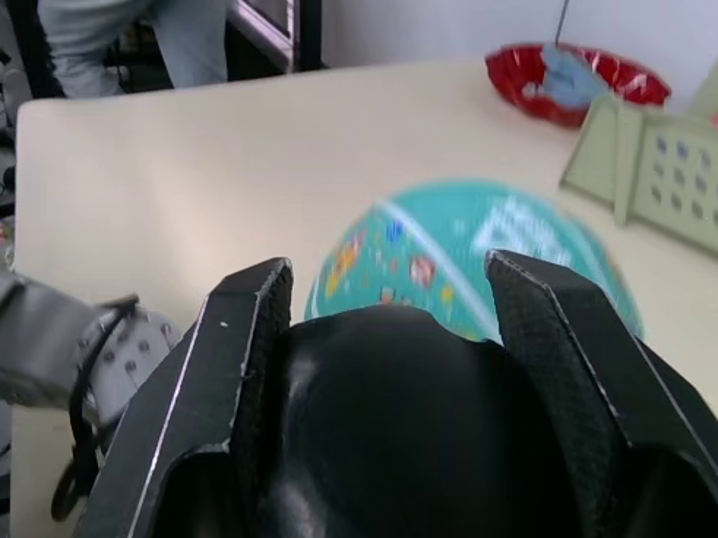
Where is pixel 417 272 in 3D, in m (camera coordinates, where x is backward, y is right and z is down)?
(-0.244, 0.024, 0.001)

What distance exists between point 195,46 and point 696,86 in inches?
40.27

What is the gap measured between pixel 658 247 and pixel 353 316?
510 mm

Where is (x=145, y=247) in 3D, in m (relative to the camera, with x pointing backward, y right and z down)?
(-0.484, -0.187, -0.019)

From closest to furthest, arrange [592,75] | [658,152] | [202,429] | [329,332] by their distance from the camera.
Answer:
[202,429], [329,332], [658,152], [592,75]

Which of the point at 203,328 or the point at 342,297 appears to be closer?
the point at 203,328

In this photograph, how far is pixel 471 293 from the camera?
233mm

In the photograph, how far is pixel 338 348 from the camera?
7.7 cm

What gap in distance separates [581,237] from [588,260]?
0.014 metres

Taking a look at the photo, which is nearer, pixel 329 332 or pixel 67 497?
pixel 329 332

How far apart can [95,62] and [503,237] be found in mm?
1392

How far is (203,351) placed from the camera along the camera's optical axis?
0.227 ft

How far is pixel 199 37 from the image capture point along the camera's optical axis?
4.154 ft

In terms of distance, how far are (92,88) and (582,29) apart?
1.123m

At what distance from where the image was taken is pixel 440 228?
254mm

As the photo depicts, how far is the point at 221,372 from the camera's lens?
0.066m

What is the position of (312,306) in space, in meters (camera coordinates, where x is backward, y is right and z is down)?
(-0.282, -0.024, 0.018)

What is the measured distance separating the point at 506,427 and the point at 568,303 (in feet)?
0.059

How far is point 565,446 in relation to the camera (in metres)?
0.072

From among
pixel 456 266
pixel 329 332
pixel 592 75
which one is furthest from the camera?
pixel 592 75

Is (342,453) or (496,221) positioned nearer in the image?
(342,453)

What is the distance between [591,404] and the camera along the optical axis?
0.064 meters

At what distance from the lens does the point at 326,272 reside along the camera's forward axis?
28.3 cm
